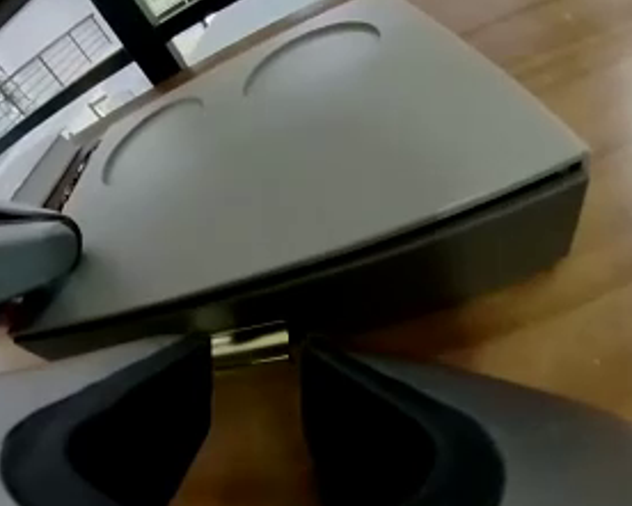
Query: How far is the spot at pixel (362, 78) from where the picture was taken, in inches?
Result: It's roughly 5.7 inches from the lens.
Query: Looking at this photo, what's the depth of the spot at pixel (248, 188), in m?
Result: Looks like 0.133 meters.
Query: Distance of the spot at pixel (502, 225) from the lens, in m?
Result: Estimated at 0.099 meters.
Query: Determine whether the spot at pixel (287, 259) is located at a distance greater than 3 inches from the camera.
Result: Yes.
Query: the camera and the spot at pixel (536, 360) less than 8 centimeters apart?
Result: No.
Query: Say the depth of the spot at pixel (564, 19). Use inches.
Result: It's about 7.2 inches away.
